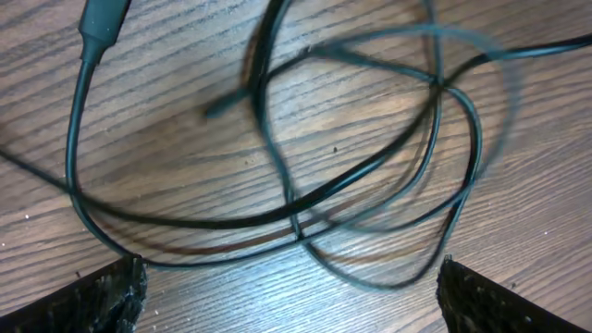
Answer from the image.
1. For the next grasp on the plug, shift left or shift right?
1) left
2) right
1)
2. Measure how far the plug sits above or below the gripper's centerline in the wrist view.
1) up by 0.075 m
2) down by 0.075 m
1)
